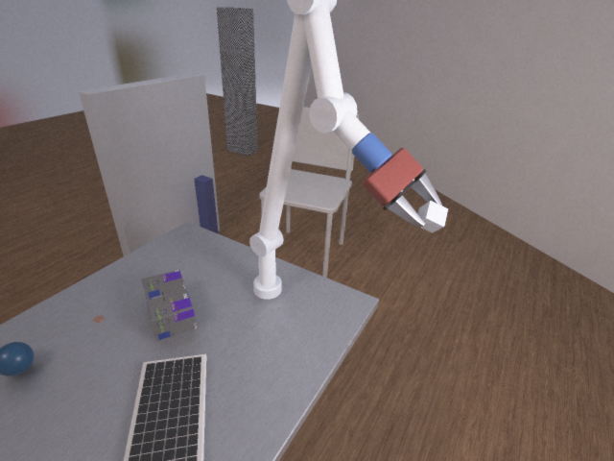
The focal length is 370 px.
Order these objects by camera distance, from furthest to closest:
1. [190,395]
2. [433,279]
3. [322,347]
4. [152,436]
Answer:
[433,279] → [322,347] → [190,395] → [152,436]

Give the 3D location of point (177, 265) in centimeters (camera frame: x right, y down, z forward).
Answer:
(-38.2, 10.4, 109.1)

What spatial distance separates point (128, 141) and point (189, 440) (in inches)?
58.41

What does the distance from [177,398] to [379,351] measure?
3.847ft

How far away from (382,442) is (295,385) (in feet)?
2.62

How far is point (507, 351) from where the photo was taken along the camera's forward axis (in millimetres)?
1736

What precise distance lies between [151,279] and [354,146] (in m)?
0.63

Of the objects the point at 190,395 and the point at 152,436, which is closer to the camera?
the point at 152,436

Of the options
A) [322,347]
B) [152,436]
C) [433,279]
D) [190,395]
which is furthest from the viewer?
[433,279]

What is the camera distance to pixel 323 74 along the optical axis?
600 mm

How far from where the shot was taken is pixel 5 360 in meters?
0.72

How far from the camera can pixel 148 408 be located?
2.284 ft

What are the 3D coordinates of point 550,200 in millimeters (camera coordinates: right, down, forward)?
(1552, -193, 2352)

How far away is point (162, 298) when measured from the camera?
877mm

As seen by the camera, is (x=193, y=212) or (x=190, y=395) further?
(x=193, y=212)

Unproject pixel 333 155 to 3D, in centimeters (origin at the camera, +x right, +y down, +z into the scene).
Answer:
(15.5, -44.3, 216.6)

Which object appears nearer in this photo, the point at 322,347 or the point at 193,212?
the point at 322,347

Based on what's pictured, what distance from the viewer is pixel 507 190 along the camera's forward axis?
2.61 metres

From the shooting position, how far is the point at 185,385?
737 millimetres

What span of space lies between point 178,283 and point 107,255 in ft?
5.22

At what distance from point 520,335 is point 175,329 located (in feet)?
5.56

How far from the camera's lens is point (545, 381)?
1600 mm

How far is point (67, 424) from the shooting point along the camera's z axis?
67.8cm
